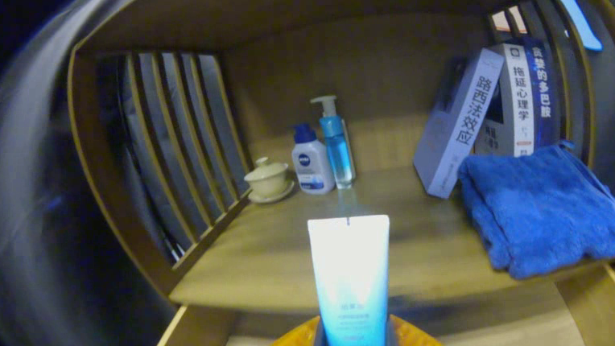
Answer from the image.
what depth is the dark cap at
17 inches

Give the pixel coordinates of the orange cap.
no orange cap in this image

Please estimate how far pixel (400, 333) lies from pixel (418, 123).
17 inches

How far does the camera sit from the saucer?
18 inches

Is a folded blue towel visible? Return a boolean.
true

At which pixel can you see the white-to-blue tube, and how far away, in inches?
(351, 299), 4 inches

